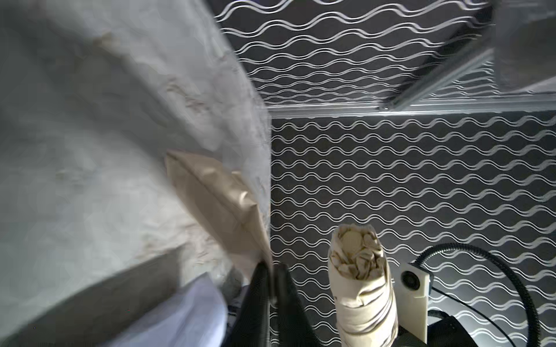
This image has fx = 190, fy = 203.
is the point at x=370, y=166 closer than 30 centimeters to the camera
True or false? false
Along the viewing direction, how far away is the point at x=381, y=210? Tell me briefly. The depth is 63 centimeters.
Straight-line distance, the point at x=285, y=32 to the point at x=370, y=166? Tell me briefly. Estimated: 49 centimeters.
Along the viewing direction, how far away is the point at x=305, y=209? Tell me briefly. 67 centimeters from the camera.
